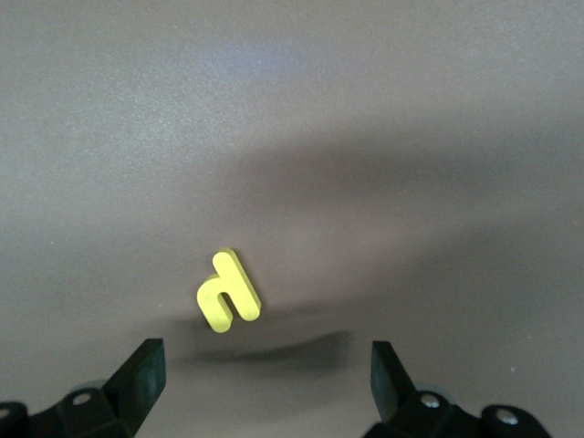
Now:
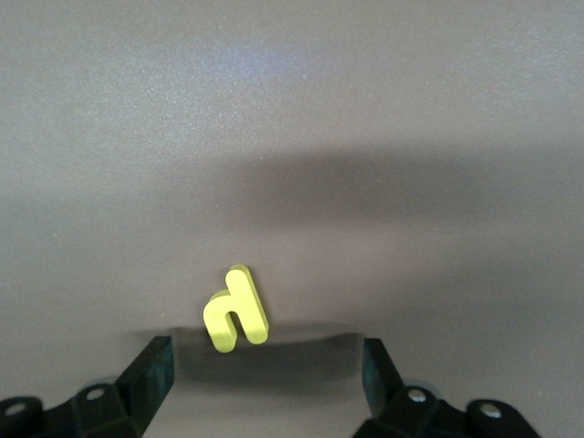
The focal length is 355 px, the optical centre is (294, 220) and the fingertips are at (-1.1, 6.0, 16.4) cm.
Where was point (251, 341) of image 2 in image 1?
[245, 319]
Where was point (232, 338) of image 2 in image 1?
[227, 318]
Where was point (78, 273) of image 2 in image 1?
[77, 275]
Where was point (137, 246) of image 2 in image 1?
[128, 243]
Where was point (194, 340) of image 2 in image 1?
[192, 325]
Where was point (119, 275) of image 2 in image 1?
[115, 272]
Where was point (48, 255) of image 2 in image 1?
[48, 262]
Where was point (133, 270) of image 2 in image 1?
[128, 266]
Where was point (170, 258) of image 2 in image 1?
[160, 250]
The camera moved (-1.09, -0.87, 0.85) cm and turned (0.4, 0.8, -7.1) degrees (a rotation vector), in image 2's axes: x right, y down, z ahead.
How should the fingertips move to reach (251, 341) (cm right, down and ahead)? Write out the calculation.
Same point in image 1: (245, 319)
Lens distortion: small
Corrected for the turn = (245, 319) rotated by (-0.4, -0.8, 7.1) degrees = (228, 315)
Disparity in y = 315 - 341 = -26 px
Pixels from centre = 315 - 220 = 95 px
Depth = (focal length · move down - pixels from centre · move ahead) / disparity = (355 · (-0.87) - 95 · 0.85) / (-26) = (-308.85 - 80.75) / (-26) = -389.6 / (-26) = 15.0 cm
Right of the camera = (x - centre x) · depth / focal length = (251 - 294) · 15.0 / 355 = -1.8 cm
Down from the camera = (y - centre y) · depth / focal length = (341 - 220) · 15.0 / 355 = 5.1 cm
Offset = (right, down, depth) - fingertips = (-1.8, 5.1, 15.0) - (-1.1, 6.0, 16.4) = (-0.7, -0.9, -1.4) cm
If I closed now, would that point be between the fingertips? yes
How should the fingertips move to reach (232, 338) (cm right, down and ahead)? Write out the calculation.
Same point in image 1: (227, 318)
Lens distortion: small
Corrected for the turn = (227, 318) rotated by (-0.4, -0.8, 7.1) degrees = (210, 312)
Disparity in y = 312 - 338 = -26 px
Pixels from centre = 312 - 220 = 92 px
Depth = (focal length · move down - pixels from centre · move ahead) / disparity = (355 · (-0.87) - 92 · 0.85) / (-26) = (-308.85 - 78.2) / (-26) = -387.05 / (-26) = 14.9 cm
Right of the camera = (x - centre x) · depth / focal length = (232 - 294) · 14.9 / 355 = -2.6 cm
Down from the camera = (y - centre y) · depth / focal length = (338 - 220) · 14.9 / 355 = 5.0 cm
Offset = (right, down, depth) - fingertips = (-2.6, 5.0, 14.9) - (-1.1, 6.0, 16.4) = (-1.5, -1.0, -1.5) cm
If I closed now, would that point be between the fingertips? maybe
